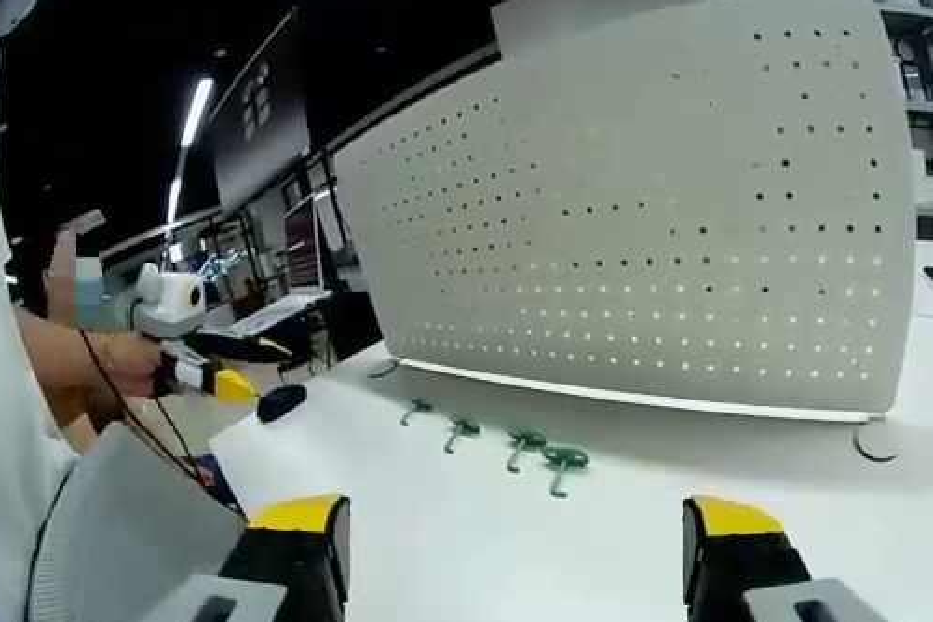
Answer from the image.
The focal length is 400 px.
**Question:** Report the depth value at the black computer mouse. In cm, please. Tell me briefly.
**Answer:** The depth is 55.7 cm.

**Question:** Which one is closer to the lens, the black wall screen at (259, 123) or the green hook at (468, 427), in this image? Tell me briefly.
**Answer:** The green hook, I think.

